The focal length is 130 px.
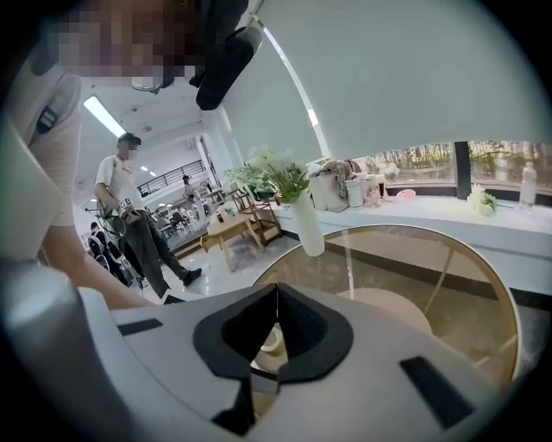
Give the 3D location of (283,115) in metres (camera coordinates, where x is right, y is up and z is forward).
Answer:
(0.046, 0.968, 1.032)

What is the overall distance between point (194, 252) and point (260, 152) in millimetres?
2876

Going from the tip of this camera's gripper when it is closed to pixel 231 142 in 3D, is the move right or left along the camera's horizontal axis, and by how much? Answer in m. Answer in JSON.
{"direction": "left", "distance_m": 0.876}

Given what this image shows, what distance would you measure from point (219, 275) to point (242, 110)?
2.216m

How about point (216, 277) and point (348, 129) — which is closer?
point (348, 129)

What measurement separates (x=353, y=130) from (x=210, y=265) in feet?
7.091

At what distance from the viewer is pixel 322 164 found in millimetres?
972

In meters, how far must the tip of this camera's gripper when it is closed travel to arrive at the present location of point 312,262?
0.330

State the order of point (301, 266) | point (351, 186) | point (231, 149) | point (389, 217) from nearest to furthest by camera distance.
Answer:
point (301, 266), point (389, 217), point (351, 186), point (231, 149)

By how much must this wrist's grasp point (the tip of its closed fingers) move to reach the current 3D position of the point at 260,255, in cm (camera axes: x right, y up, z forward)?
(-19.8, -37.5, 138.1)

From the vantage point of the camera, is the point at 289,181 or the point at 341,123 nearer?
the point at 289,181

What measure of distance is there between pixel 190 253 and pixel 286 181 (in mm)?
2974

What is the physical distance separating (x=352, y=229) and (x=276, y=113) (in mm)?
1291

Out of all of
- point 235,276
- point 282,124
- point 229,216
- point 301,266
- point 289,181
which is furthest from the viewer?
point 229,216

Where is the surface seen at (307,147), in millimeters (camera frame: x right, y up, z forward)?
(248, 609, 1016)

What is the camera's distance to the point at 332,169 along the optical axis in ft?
2.611

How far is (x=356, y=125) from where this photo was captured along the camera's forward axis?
2.046ft

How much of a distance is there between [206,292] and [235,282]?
0.384 meters

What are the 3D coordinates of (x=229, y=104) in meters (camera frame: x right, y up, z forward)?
(-0.821, 1.924, 1.711)

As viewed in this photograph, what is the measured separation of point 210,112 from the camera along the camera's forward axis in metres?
2.069

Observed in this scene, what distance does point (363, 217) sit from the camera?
65.8cm

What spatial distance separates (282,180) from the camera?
1.083ft

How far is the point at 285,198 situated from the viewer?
13.29 inches

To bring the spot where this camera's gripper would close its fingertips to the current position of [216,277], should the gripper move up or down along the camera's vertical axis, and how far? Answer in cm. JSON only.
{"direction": "down", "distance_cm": 63.5}

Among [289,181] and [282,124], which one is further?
[282,124]

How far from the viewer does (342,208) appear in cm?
78.5

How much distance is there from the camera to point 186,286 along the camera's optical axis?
1.392m
